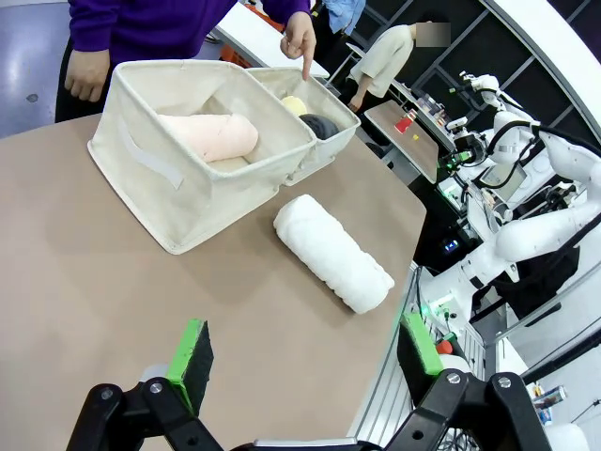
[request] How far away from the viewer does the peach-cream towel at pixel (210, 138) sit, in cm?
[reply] Roughly 50.3 centimeters from the viewpoint.
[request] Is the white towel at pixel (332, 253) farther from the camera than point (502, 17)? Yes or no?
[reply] No.
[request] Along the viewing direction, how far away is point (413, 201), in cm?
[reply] Around 107.4 centimeters.
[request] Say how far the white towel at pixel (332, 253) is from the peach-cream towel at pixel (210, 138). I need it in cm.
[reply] I'd say 25.6 centimeters.
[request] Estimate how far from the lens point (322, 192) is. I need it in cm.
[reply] Estimated at 72.8 centimeters.
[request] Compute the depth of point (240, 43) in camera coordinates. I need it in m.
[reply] Looks like 1.123 meters.
